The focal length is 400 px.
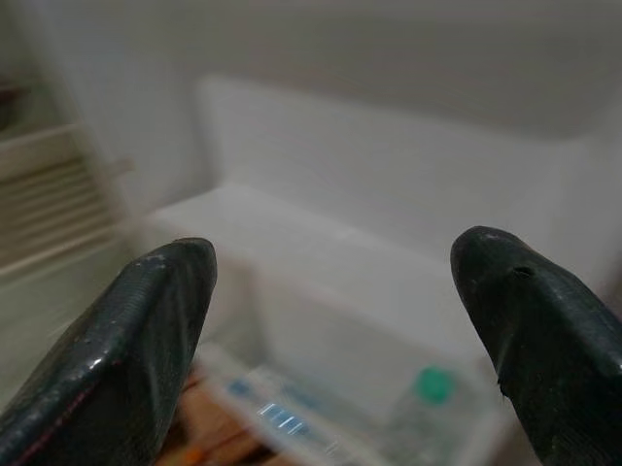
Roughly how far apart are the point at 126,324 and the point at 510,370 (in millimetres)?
71

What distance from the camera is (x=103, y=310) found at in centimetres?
6.5

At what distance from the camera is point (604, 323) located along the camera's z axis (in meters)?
0.061

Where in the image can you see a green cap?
[431, 386]

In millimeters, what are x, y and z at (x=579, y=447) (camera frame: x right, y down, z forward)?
(41, 33, 61)

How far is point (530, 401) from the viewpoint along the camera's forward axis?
2.85 inches

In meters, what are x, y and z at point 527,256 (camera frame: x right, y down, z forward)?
(0.043, 0.005, 0.080)

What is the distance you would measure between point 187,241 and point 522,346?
0.242 ft

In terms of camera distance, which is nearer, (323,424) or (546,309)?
(546,309)

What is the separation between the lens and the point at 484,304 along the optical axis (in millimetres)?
88

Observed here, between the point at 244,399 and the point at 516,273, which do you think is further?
the point at 244,399

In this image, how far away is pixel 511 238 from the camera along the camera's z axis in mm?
90

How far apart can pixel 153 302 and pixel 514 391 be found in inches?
2.73

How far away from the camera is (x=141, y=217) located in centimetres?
45.6

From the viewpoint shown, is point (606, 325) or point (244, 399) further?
point (244, 399)

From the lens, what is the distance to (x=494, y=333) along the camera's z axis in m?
0.084

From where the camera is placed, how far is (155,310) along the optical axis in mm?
67
